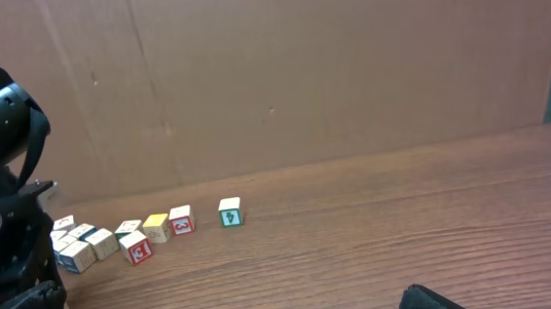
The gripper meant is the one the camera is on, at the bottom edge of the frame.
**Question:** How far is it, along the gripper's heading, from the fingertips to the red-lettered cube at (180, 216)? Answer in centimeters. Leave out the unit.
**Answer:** 34.2

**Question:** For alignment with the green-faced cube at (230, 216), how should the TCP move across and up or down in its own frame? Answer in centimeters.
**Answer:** 1.7 to the left, then 17.6 down

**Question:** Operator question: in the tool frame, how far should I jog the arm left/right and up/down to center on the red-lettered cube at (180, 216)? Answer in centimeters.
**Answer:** 8.9 to the left, then 17.8 down

